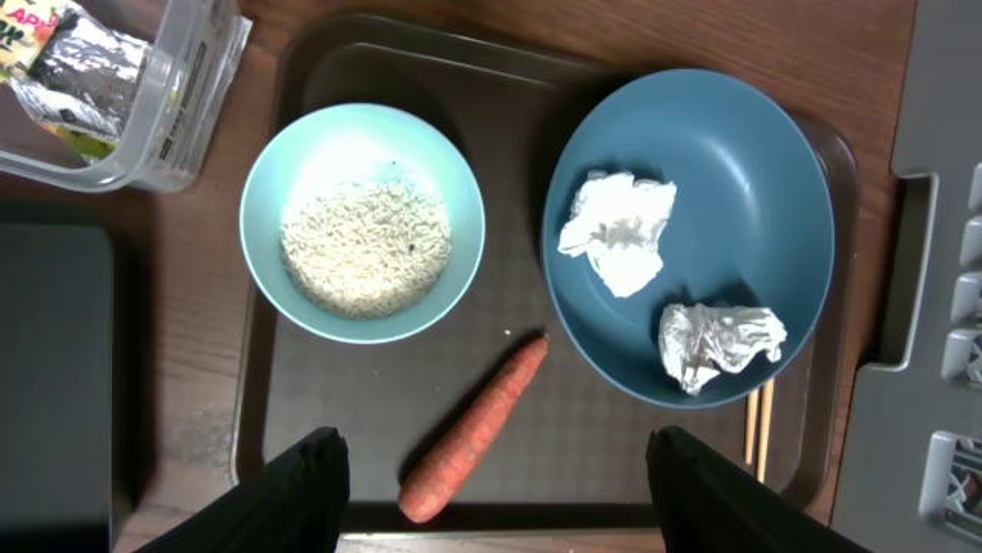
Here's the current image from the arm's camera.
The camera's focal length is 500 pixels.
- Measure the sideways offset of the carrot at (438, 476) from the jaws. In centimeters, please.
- Roughly 3.2 cm left.
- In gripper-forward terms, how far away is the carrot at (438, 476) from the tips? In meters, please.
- 0.133 m more.
